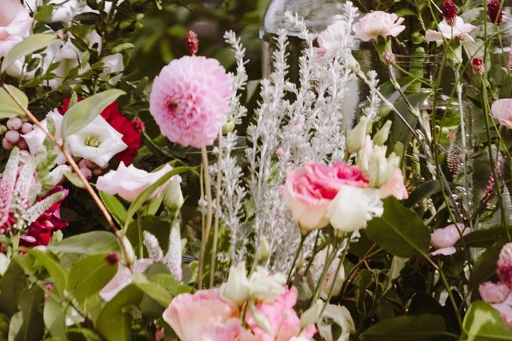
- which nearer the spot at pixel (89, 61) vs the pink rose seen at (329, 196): The pink rose seen at (329, 196).
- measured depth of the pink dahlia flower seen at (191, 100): 131 cm.
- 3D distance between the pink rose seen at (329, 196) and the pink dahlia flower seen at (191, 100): 12 cm.
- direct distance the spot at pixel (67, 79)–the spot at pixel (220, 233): 21 cm.
